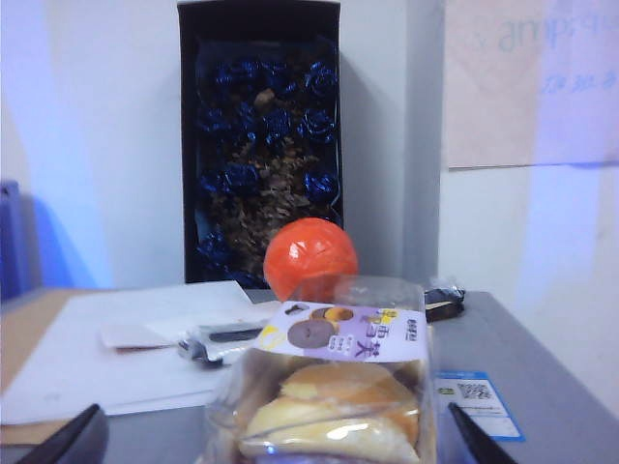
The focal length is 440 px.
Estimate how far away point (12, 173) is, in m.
0.714
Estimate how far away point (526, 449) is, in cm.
19.2
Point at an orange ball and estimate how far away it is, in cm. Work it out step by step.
Location: (311, 259)
Endpoints: (263, 269), (349, 238)
Size in the image = √((349 − 263)² + (269 − 238)²) = 91 px
Physical size ≈ 7.5 cm
Depth = focal length × physical size ÷ size in the image = 440 × 7.5 ÷ 91 = 36.3 cm
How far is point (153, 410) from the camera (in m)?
0.223
